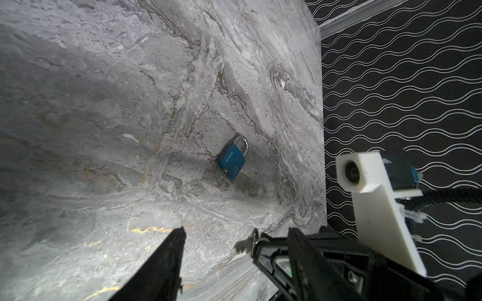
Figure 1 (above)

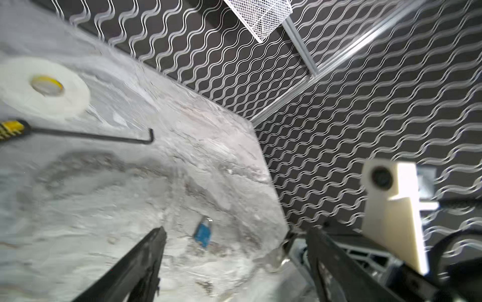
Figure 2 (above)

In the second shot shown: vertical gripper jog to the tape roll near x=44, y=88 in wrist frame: Up 3 centimeters.
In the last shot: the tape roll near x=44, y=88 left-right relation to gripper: Left.
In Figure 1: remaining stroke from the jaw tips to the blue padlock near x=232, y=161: 14 centimeters.
